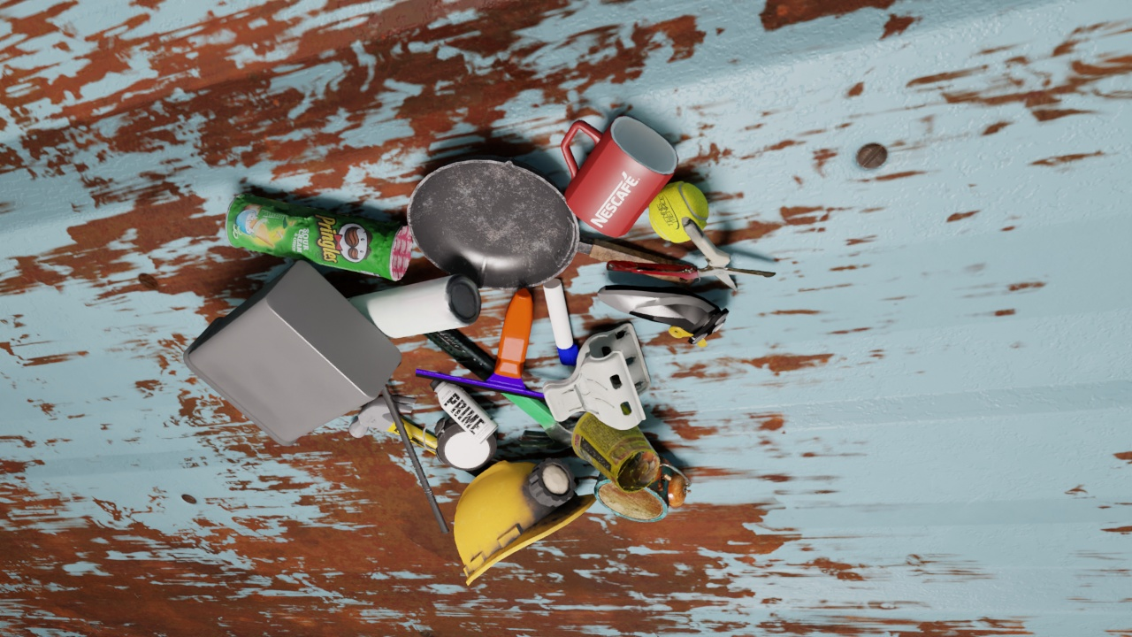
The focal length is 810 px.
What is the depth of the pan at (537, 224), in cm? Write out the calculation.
Edge pixels: (457, 161), (663, 263)
Physical span across the view ≈ 27.3 cm
Apparent span = sqrt((663 - 457)^2 + (263 - 161)^2) = 230 px
Depth = focal length * physical span / apparent span = 810 * 27.3 / 230 = 96.1 cm
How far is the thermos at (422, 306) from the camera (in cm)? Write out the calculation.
Edge pixels: (361, 313), (478, 289)
Physical span across the view ≈ 15.5 cm
Apparent span = sqrt((478 - 361)^2 + (313 - 289)^2) = 119 px
Depth = focal length * physical span / apparent span = 810 * 15.5 / 119 = 105.5 cm
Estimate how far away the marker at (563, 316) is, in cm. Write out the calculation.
Edge pixels: (550, 280), (572, 366)
Physical span across the view ≈ 11.6 cm
Apparent span = sqrt((572 - 550)^2 + (366 - 280)^2) = 89 px
Depth = focal length * physical span / apparent span = 810 * 11.6 / 89 = 105.6 cm
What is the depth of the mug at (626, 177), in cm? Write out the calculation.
Edge pixels: (619, 116), (619, 236)
Physical span across the view ≈ 12.9 cm
Apparent span = 236 - 116 = 120 px
Depth = focal length * physical span / apparent span = 810 * 12.9 / 120 = 87.1 cm
